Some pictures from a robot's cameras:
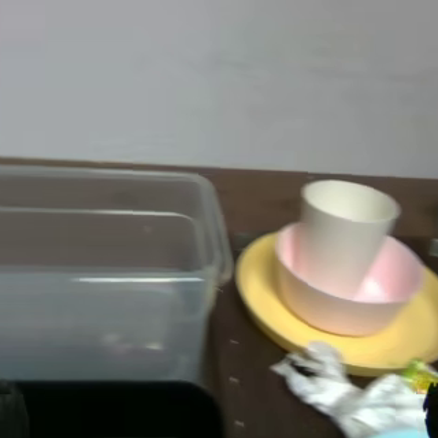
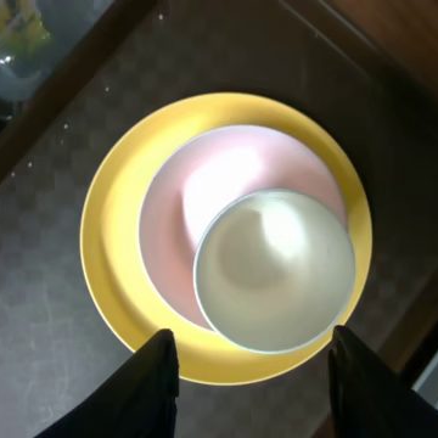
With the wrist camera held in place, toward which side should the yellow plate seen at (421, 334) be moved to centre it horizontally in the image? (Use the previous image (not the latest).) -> left
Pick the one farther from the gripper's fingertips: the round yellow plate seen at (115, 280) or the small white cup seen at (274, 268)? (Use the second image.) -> the round yellow plate
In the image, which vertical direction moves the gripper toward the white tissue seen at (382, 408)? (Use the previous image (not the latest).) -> down
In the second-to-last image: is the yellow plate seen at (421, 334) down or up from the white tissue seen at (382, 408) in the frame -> up
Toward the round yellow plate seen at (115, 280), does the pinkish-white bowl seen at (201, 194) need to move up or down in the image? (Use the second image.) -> down
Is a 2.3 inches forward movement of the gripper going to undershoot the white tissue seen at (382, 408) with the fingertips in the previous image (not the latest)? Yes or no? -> yes
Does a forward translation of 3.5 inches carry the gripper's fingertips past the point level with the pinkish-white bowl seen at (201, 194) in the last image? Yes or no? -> no
